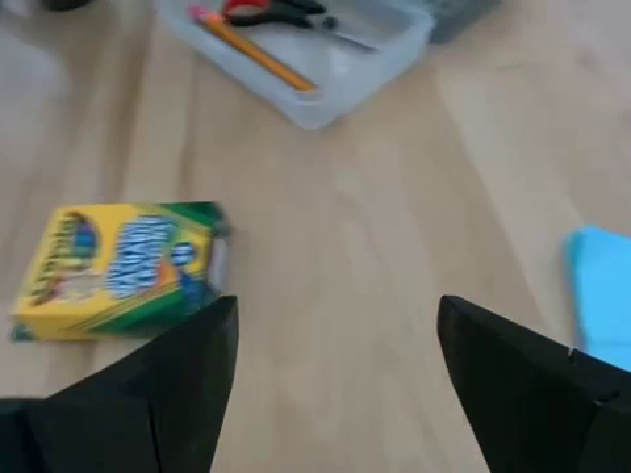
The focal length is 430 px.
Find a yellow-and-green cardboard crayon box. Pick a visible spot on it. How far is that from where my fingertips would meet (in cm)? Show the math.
Where the fingertips would meet: at (337, 311), depth ≈ 10.9 cm
Yellow-and-green cardboard crayon box: at (126, 270), depth ≈ 22.2 cm
Forward = object depth - fingertip depth = 22.2 - 10.9 = 11.3 cm
Right of the fingertips ≈ -9.9 cm
Down from the fingertips ≈ -0.2 cm
Total distance = sqrt(forward^2 + right^2 + down^2) = sqrt(11.3^2 + (-9.9)^2 + (-0.2)^2) = 15.0 cm
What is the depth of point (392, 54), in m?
0.287
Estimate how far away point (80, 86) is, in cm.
36.2
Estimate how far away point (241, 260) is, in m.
0.250
